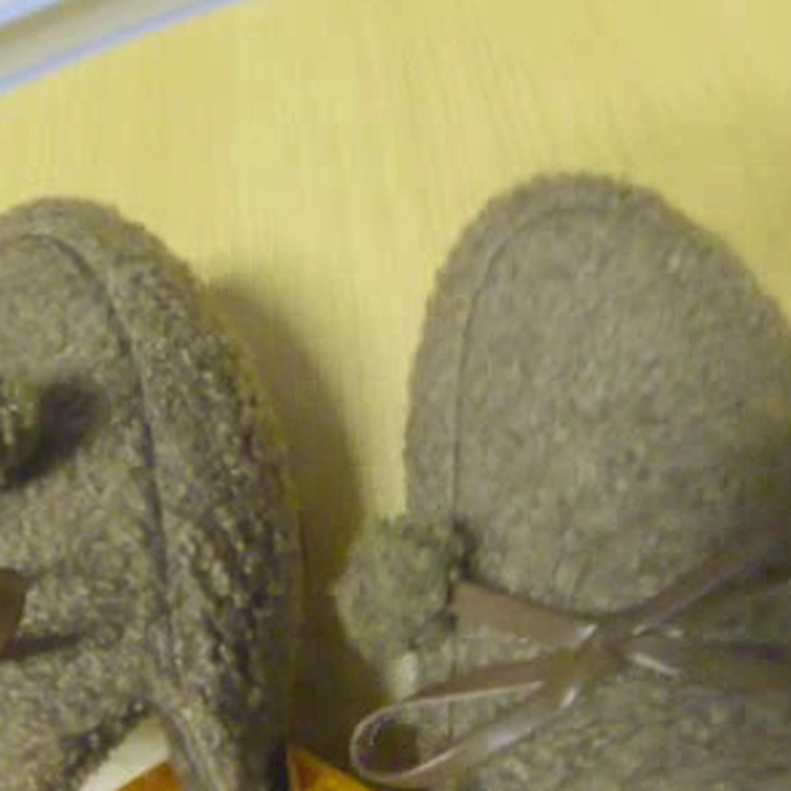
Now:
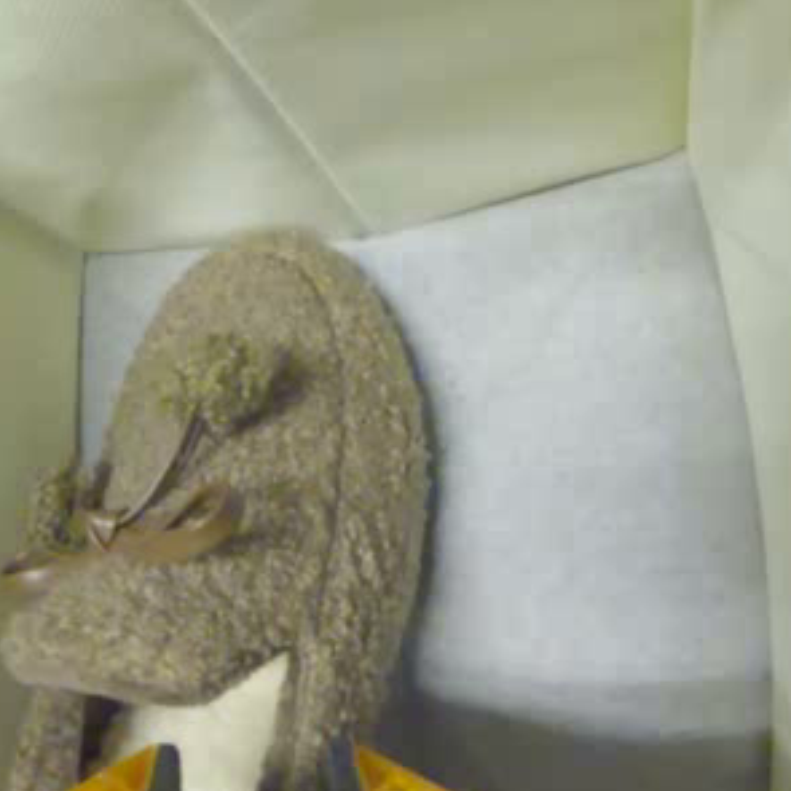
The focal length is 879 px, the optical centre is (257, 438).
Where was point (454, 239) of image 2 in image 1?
out of view
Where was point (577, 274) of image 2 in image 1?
out of view
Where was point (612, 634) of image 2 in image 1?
out of view
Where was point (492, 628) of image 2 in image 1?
out of view
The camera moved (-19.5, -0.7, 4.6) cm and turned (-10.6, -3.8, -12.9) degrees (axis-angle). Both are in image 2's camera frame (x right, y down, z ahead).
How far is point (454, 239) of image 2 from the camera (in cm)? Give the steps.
Same point in image 1: out of view, so can't triangulate
Depth by eye ≈ 22.7 cm
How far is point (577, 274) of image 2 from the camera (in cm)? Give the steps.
Same point in image 1: out of view, so can't triangulate
Depth by eye ≈ 21.1 cm
